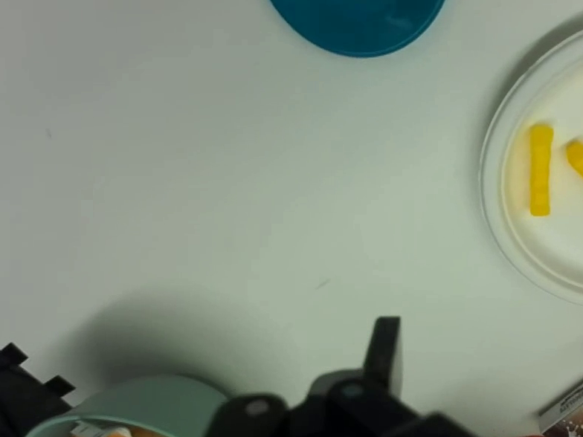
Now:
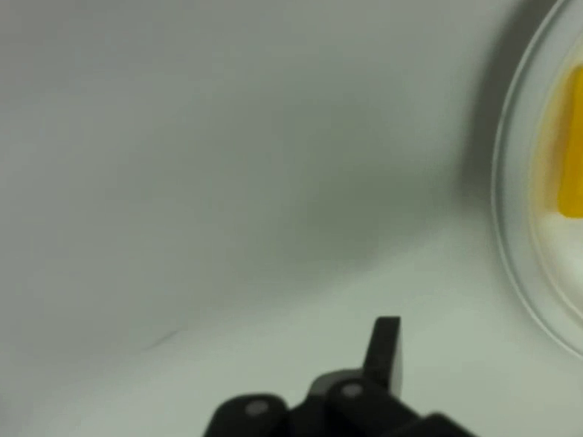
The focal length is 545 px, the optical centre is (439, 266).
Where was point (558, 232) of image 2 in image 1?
[535, 223]
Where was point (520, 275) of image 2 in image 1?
[505, 252]
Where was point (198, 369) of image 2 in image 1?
[335, 302]
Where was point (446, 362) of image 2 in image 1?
[473, 299]
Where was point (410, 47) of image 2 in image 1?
[425, 129]
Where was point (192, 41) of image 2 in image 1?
[313, 142]
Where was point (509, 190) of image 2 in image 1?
[492, 203]
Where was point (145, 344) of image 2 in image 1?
[307, 289]
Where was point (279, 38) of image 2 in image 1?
[354, 134]
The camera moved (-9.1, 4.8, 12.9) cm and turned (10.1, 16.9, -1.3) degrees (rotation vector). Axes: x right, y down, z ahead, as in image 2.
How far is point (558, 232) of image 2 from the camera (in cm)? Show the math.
Match in image 1: (535, 223)
Lens distortion: small
Corrected for the turn = (535, 223) rotated by (-10.1, -16.9, 1.3) degrees = (372, 320)
Disparity in x = 372 - 558 = -186 px
Pixels from centre = 372 - 439 = -67 px
Depth = (focal length · move right - pixels from centre · move ahead) / disparity = (545 · (-9.1) - (-67) · 12.9) / (-186) = (-4959.5 - (-864.3)) / (-186) = -4095.2 / (-186) = 22.0 cm
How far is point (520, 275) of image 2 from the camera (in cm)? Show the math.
Match in image 1: (505, 252)
Lens distortion: small
Corrected for the turn = (505, 252) rotated by (-10.1, -16.9, 1.3) degrees = (342, 349)
Disparity in x = 342 - 520 = -178 px
Pixels from centre = 342 - 439 = -97 px
Depth = (focal length · move right - pixels from centre · move ahead) / disparity = (545 · (-9.1) - (-97) · 12.9) / (-178) = (-4959.5 - (-1251.3)) / (-178) = -3708.2 / (-178) = 20.8 cm
